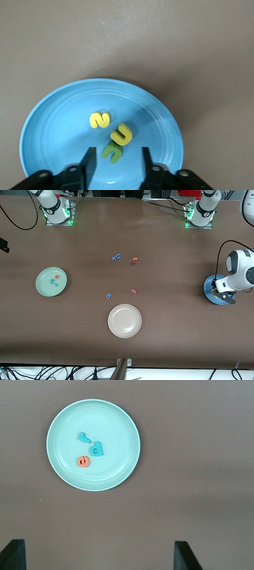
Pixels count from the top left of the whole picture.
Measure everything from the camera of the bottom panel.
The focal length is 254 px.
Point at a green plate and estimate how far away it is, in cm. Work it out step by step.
Pixel: (117, 428)
Opposite edges: (46, 445), (140, 445)
Size in pixels = 140 - 46 = 94 px
True size ≈ 20.0 cm
Depth = focal length * true size / size in pixels = 254 * 20.0 / 94 = 54.0 cm
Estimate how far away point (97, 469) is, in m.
0.567
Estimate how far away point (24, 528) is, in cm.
60.7
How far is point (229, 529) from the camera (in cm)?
59.8
